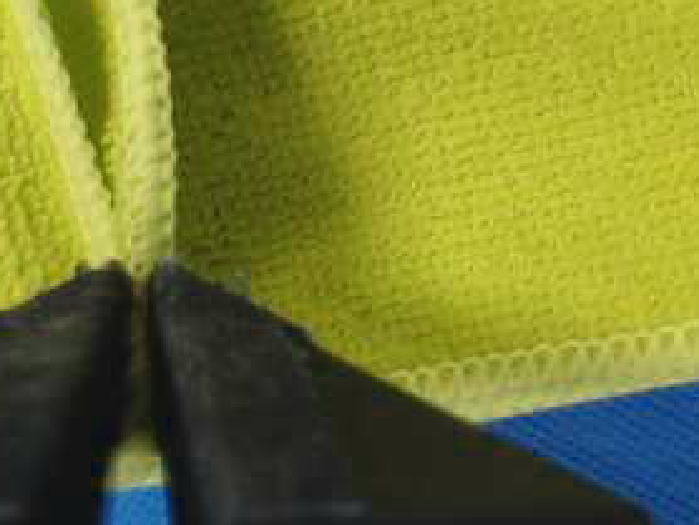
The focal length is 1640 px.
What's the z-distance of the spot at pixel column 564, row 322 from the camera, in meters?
Looks like 0.195 m.
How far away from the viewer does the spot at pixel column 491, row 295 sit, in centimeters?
It's 19.5 cm away.
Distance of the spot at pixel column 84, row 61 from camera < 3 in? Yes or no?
no
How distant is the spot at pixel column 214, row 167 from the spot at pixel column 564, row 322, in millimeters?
Around 45 mm, point to point.
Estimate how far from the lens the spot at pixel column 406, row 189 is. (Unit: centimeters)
The depth is 19.4 cm.
